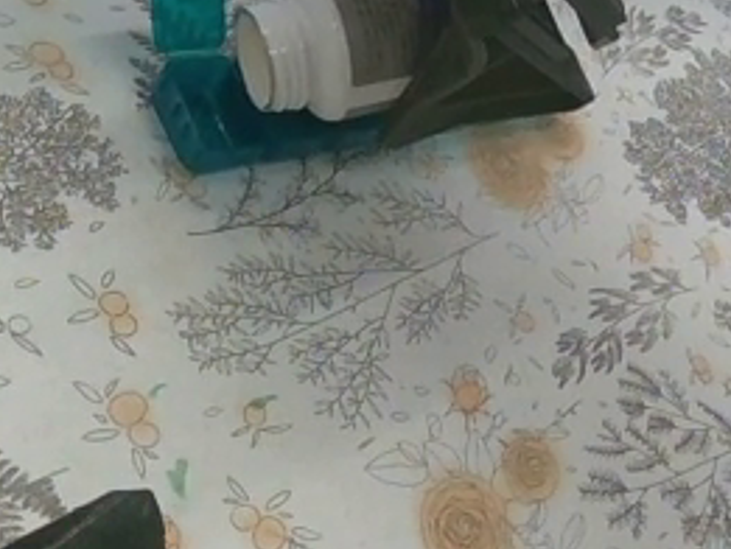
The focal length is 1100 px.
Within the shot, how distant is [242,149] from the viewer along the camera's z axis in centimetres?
40.9

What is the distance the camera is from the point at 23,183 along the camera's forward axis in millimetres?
378

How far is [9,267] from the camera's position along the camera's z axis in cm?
36.2

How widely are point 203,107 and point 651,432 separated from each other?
0.743 ft

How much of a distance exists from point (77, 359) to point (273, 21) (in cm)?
12.7

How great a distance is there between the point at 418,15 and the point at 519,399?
0.152 meters

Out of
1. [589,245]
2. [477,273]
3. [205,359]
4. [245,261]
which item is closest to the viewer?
[205,359]

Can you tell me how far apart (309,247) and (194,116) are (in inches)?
2.45

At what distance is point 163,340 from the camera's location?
1.231 feet

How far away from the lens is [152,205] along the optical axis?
0.396 m

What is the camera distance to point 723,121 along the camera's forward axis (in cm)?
58.8

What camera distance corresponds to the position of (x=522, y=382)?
440 mm

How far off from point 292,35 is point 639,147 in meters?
0.231

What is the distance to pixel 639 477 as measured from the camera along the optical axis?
44.7 centimetres

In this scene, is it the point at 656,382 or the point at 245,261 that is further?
the point at 656,382

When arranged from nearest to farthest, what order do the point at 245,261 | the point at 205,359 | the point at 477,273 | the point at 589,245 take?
the point at 205,359 → the point at 245,261 → the point at 477,273 → the point at 589,245

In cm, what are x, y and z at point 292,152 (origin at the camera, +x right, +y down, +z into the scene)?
(-2.6, -4.5, 42.8)

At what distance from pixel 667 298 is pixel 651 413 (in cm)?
6.4

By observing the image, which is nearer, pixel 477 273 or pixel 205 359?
pixel 205 359

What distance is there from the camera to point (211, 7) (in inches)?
15.92

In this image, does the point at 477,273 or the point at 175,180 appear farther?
the point at 477,273

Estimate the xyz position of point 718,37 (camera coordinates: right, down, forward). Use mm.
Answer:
(200, -134, 619)

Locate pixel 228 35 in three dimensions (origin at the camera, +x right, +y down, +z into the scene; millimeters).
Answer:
(-49, -86, 419)
